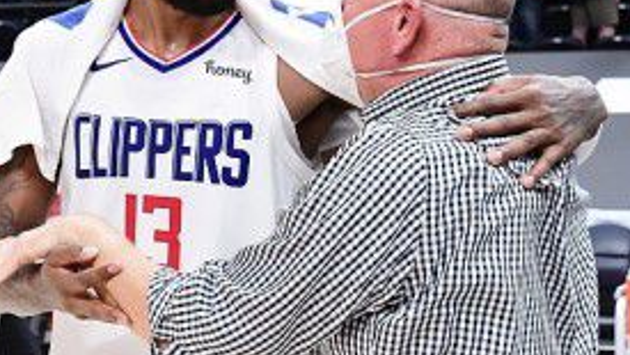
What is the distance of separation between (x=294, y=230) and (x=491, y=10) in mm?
386

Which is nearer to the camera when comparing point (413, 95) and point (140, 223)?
point (413, 95)

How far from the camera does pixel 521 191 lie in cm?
260

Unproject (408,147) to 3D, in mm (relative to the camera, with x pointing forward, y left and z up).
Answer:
(2534, -116, 37)

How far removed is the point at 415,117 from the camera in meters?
2.59

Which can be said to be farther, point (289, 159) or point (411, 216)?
point (289, 159)

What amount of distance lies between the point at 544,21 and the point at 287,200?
11.3 m

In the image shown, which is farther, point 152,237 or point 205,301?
point 152,237

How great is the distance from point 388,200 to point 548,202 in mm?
268

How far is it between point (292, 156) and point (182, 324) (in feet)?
2.25

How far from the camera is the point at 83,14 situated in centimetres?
334

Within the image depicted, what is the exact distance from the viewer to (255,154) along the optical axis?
3209 millimetres

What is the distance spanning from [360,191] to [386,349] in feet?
0.66

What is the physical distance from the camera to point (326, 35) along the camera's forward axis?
10.5ft

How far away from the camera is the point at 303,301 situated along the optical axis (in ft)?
8.24

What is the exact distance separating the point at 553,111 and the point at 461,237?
0.25m

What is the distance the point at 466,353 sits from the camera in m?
2.53

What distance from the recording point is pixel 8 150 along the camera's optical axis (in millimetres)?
3209

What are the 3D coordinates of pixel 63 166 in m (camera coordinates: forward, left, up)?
(3.27, 0.41, 0.02)

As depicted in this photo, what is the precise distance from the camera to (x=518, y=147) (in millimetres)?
2601

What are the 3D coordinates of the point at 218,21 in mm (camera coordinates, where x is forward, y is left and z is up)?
(3292, 156, 252)
